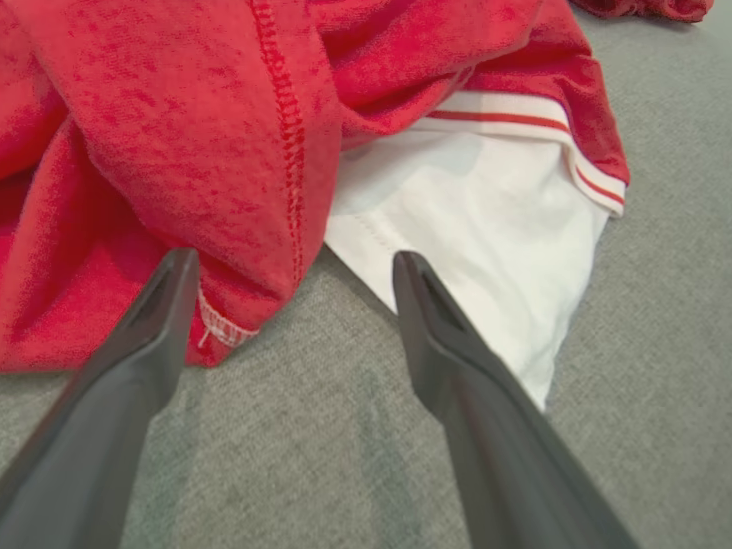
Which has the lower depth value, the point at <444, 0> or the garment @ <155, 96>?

the garment @ <155, 96>

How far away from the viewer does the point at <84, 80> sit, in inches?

about 3.6 in

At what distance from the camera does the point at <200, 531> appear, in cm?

about 10.7 cm

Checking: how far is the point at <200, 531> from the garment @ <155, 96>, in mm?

about 97 mm

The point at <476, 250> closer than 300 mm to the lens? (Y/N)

Y

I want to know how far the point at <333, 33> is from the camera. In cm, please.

about 12.0 cm

